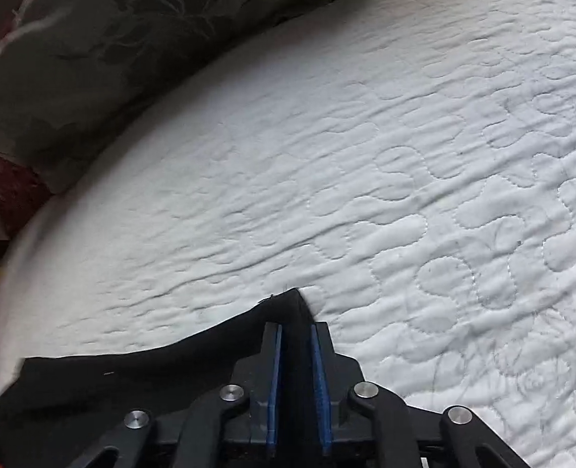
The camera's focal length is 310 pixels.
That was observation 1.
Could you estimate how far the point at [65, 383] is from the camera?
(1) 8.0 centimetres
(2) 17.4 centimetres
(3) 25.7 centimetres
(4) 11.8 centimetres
2
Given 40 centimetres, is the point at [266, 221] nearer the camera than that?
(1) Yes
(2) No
1
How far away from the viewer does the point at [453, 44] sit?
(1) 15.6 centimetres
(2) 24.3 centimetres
1
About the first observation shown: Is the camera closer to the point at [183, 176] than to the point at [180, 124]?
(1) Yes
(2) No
1
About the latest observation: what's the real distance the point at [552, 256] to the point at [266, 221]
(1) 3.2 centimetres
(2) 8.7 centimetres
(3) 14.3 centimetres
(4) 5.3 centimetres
3
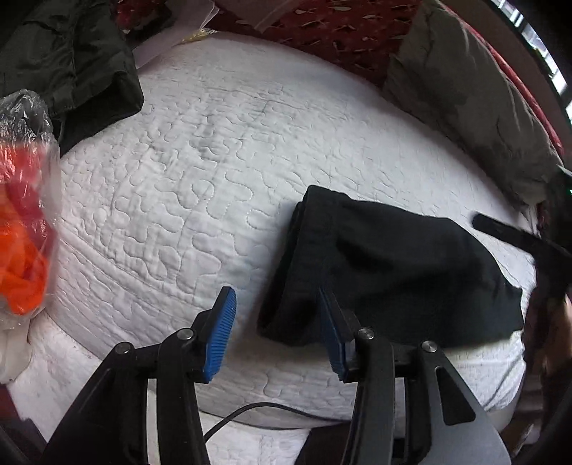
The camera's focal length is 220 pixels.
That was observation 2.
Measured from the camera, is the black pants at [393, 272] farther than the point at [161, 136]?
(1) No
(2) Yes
1
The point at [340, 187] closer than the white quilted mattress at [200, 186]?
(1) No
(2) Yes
1
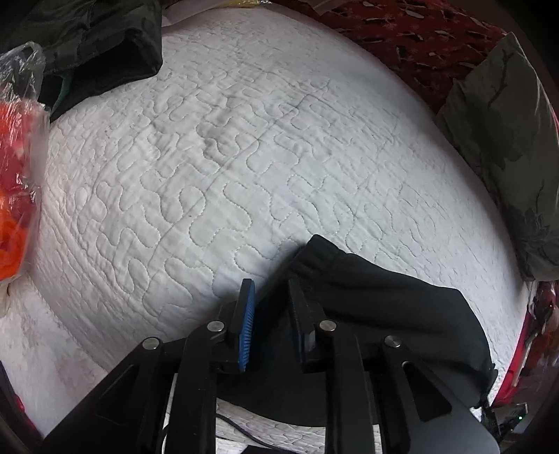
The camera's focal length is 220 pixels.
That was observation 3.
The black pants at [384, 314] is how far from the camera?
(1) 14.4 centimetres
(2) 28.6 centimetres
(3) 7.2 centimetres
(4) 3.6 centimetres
1
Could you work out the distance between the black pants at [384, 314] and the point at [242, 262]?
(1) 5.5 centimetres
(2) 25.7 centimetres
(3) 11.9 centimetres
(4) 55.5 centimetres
3
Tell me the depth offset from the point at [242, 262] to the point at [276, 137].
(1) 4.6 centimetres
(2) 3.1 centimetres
2
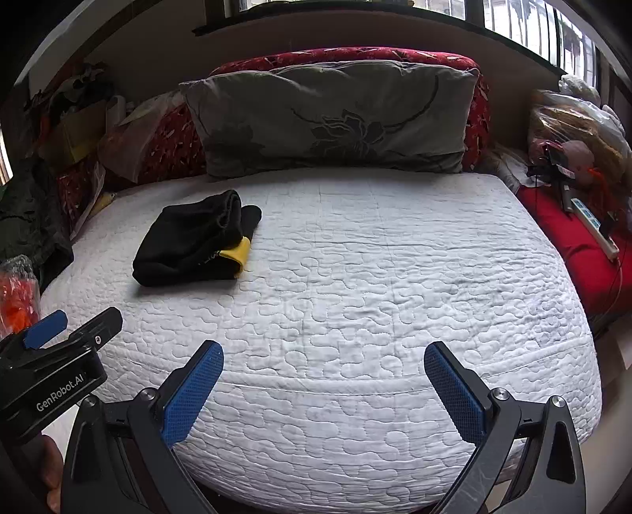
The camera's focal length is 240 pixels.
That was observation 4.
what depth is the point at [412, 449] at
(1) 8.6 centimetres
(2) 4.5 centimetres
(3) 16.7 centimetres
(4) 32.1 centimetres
3
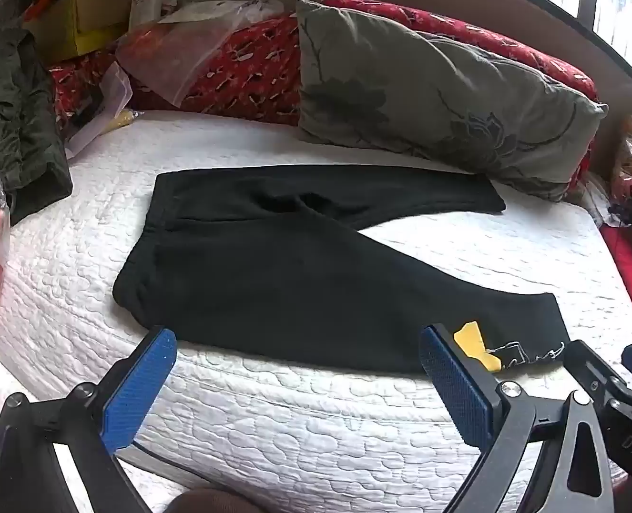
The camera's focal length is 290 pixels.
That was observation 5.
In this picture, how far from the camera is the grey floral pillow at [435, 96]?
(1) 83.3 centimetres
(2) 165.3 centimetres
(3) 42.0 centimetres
3
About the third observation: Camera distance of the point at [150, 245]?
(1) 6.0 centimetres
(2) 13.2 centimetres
2
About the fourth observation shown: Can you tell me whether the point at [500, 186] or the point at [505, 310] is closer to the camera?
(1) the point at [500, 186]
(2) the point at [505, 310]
2
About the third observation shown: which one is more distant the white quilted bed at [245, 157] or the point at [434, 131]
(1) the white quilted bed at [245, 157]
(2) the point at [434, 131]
2
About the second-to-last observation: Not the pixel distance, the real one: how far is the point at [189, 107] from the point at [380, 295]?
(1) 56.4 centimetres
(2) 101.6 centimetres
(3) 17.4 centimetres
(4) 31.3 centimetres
1
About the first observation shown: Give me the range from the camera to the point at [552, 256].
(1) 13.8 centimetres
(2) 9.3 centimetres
2
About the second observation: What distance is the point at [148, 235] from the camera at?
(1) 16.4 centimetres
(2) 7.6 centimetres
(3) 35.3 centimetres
1
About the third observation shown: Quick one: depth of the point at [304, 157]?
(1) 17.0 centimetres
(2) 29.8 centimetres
1
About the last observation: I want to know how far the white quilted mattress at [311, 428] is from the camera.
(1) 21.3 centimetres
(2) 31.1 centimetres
1
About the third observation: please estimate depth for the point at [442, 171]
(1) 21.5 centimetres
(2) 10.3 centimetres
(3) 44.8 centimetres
1
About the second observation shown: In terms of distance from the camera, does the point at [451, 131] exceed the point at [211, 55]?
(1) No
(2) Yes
2
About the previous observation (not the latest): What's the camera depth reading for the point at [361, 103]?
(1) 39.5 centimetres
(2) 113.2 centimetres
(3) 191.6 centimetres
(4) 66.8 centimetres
1
